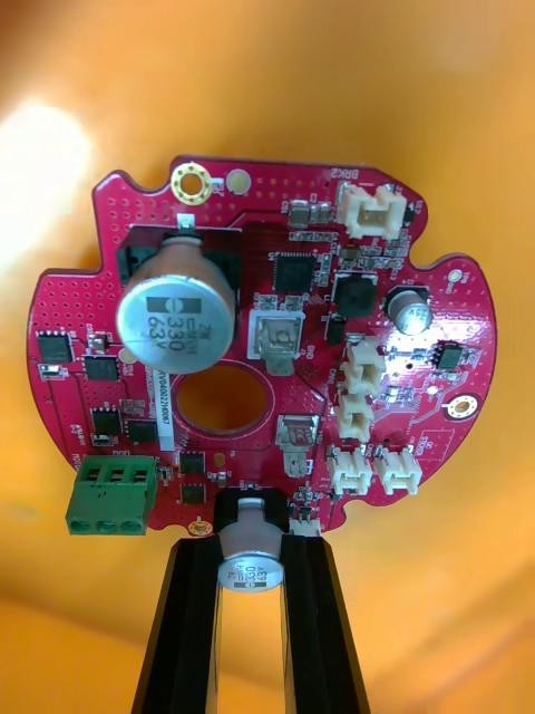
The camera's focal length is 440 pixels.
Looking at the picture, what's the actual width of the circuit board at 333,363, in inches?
3.8 in.
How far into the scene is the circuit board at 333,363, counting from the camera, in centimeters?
9.3 cm.
